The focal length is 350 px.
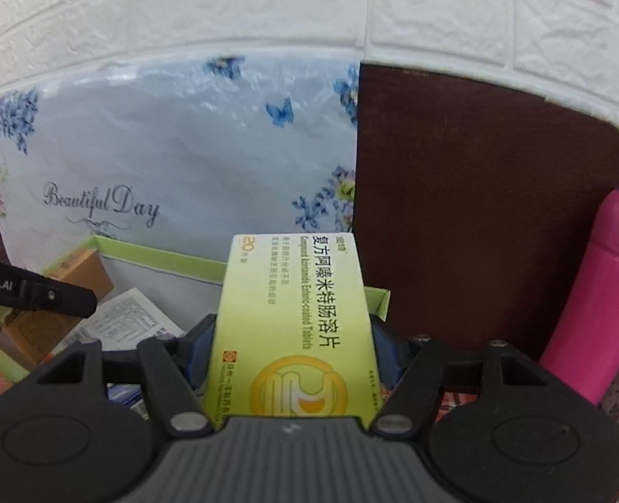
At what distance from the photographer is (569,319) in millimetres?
184

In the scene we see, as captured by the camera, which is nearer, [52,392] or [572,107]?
[52,392]

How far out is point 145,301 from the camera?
0.29 metres

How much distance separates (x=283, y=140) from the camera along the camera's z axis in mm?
222

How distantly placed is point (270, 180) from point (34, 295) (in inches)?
6.54

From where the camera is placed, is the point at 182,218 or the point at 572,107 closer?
the point at 572,107

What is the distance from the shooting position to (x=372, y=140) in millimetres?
210

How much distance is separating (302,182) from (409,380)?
17.6 centimetres

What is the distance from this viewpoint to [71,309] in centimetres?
14.2

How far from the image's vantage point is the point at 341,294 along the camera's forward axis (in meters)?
0.13

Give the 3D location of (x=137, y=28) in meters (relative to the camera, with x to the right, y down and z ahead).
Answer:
(-0.146, -0.191, 0.228)

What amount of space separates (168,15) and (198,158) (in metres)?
0.13

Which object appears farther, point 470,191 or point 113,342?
point 113,342

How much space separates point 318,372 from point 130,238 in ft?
0.81

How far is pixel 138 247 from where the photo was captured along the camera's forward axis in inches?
11.14

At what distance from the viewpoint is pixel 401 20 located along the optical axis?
19.0 centimetres

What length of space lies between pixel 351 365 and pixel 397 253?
0.448 feet

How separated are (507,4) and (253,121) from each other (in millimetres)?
200

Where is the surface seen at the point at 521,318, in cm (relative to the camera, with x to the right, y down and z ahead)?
(16.4, 5.3, 23.2)

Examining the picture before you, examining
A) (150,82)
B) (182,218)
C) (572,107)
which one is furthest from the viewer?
(182,218)

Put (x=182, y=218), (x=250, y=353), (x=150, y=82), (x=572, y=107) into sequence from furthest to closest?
(x=182, y=218)
(x=150, y=82)
(x=572, y=107)
(x=250, y=353)

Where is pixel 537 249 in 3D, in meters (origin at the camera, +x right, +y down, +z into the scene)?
(0.162, 0.000, 0.209)

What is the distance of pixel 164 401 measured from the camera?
6.2cm
